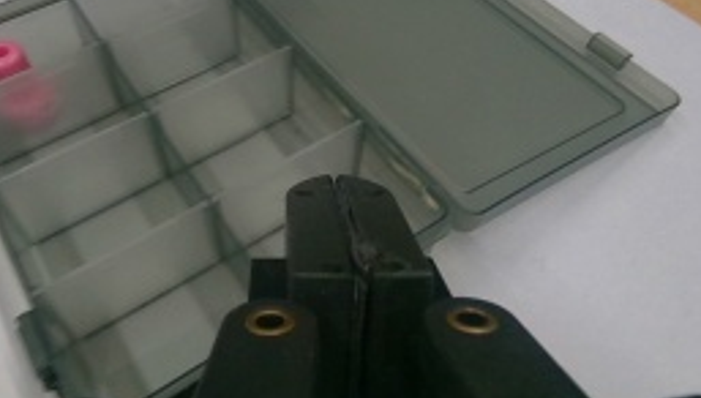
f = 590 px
> Check which of the surface at 519,145 and the surface at 440,211 is farther from the camera.
the surface at 519,145
> Which one is closer up, the surface at 12,189 or the surface at 216,31?
the surface at 12,189
> Tell me whether the surface at 508,257 is closer to the camera than the surface at 576,36.
yes
